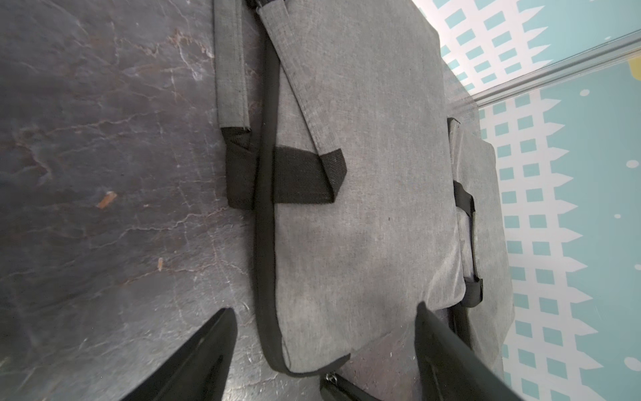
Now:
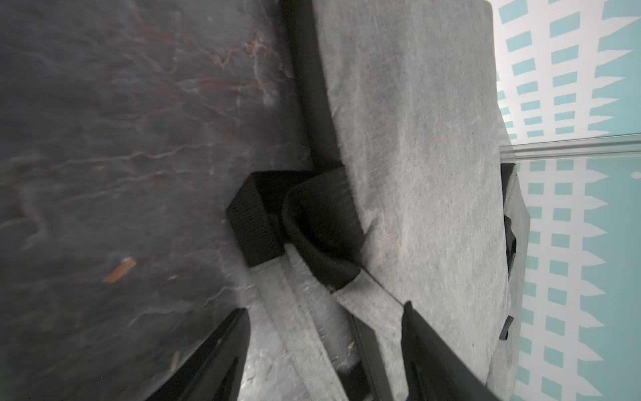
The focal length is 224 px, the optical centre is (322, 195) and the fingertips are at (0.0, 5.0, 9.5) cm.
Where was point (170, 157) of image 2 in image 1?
[127, 122]
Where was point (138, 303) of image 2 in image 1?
[124, 222]
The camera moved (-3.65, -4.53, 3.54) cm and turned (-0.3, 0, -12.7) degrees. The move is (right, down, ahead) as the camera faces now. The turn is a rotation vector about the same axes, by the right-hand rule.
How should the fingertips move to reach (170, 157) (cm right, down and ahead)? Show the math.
Match in image 1: (127, 122)
Lens distortion: small
With the camera's turn undone = (127, 122) rotated by (0.3, 0, 12.7) degrees = (148, 79)
Disparity in y = 79 - 157 = -78 px
Pixels from centre = 79 - 195 = -116 px
Depth = (focal length * move down - pixels from centre * move ahead) / disparity = (224 * (-4.53) - (-116) * 3.54) / (-78) = (-1014.72 - (-410.64)) / (-78) = -604.08 / (-78) = 7.7 cm
Right of the camera = (x - centre x) * depth / focal length = (170 - 322) * 7.7 / 224 = -5.2 cm
Down from the camera = (y - centre y) * depth / focal length = (157 - 195) * 7.7 / 224 = -1.3 cm
Offset = (right, down, depth) - fingertips = (-5.2, -1.3, 7.7) - (0.0, 5.0, 9.5) = (-5.2, -6.3, -1.8) cm
Would closing now pinch that exact spot? no
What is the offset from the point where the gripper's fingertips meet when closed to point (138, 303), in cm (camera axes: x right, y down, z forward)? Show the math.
Match in image 1: (124, 222)
Lens distortion: small
With the camera's turn undone = (124, 222) rotated by (0.3, 0, 12.7) degrees = (123, 177)
Disparity in y = 177 - 303 = -126 px
Pixels from centre = 177 - 195 = -18 px
Depth = (focal length * move down - pixels from centre * move ahead) / disparity = (224 * (-4.53) - (-18) * 3.54) / (-126) = (-1014.72 - (-63.72)) / (-126) = -951 / (-126) = 7.5 cm
Right of the camera ≈ -6.2 cm
Down from the camera ≈ 3.4 cm
Offset = (right, down, depth) - fingertips = (-6.2, 3.4, 7.5) - (0.0, 5.0, 9.5) = (-6.2, -1.6, -2.0) cm
Would closing now pinch that exact spot? no
